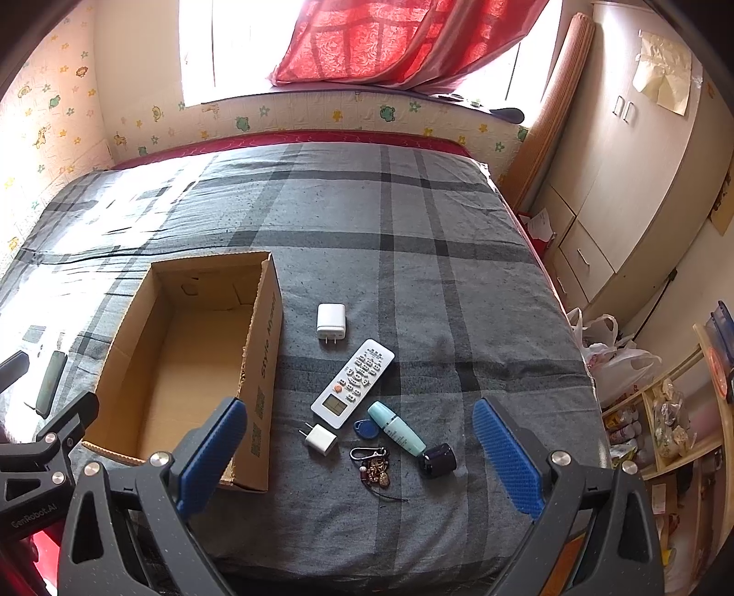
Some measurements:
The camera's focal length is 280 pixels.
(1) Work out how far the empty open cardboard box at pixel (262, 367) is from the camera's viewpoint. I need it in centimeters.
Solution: approx. 30.7 centimeters
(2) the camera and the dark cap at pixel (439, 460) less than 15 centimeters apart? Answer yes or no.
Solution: no
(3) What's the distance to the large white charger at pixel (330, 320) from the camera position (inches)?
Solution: approx. 16.6 inches
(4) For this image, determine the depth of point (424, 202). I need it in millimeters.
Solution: approx. 679 millimeters
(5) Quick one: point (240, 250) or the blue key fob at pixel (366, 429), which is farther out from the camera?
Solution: point (240, 250)
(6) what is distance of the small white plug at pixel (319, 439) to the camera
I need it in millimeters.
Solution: approx. 313 millimeters
